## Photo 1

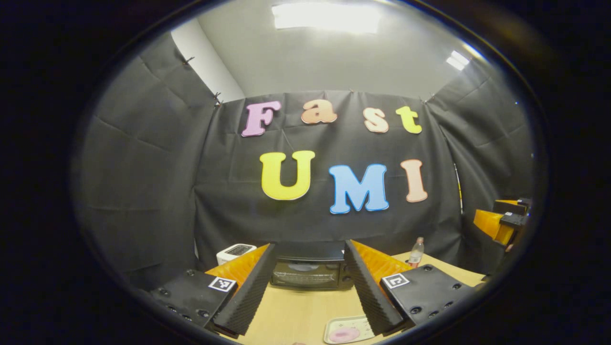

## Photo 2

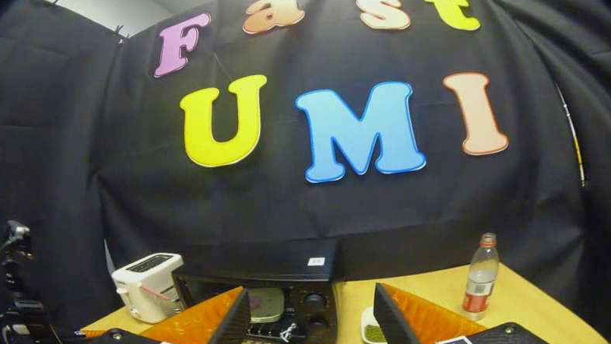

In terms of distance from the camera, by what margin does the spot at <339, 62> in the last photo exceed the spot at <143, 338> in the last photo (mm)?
Estimated 640 mm.

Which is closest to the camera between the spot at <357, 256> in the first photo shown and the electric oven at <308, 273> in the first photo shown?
That's the spot at <357, 256> in the first photo shown.

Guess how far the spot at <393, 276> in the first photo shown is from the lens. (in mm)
About 62 mm.

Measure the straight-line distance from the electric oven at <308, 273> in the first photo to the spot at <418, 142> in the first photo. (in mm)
Around 1209 mm.

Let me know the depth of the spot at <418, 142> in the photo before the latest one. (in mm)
Close to 921 mm.

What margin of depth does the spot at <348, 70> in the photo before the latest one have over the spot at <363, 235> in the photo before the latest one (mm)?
1044 mm, approximately.

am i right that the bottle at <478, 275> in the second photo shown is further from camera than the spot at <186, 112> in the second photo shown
No

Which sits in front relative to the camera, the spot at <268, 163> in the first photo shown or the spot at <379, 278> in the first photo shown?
The spot at <379, 278> in the first photo shown sits closer.

